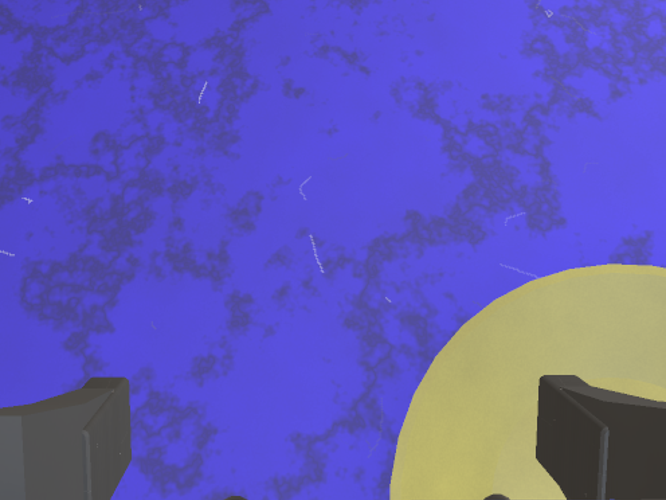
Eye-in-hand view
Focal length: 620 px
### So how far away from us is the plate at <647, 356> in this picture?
8.4 inches.

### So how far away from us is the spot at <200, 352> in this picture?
8.6 inches.

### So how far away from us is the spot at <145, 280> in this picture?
8.9 inches.

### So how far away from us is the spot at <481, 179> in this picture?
9.5 inches.

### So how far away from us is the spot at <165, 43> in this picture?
10.2 inches.

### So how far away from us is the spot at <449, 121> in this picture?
9.8 inches.

